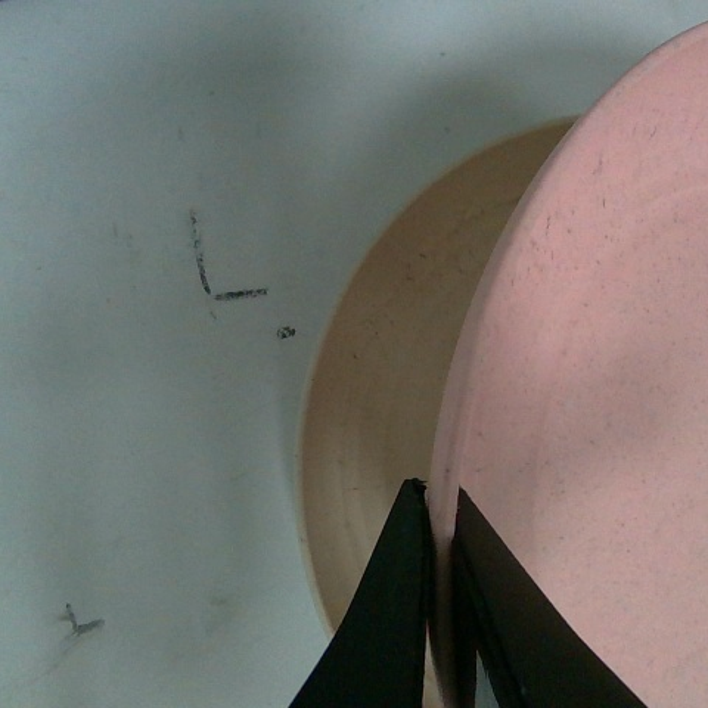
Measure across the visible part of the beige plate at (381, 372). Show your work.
Actual size: about 13.2 cm
Opposite edges: (309, 569), (479, 154)
Size in pixels = sqrt((479 - 309)^2 + (569 - 154)^2) = 448 px
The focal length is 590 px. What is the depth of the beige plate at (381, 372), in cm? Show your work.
Depth = focal length * actual size / size in pixels = 590 * 13.2 / 448 = 17.4 cm
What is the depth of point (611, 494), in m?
0.133
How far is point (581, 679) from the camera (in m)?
0.061
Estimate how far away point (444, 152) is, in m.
0.205
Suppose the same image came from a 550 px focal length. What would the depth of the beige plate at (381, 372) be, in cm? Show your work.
Depth = focal length * actual size / size in pixels = 550 * 13.2 / 448 = 16.2 cm
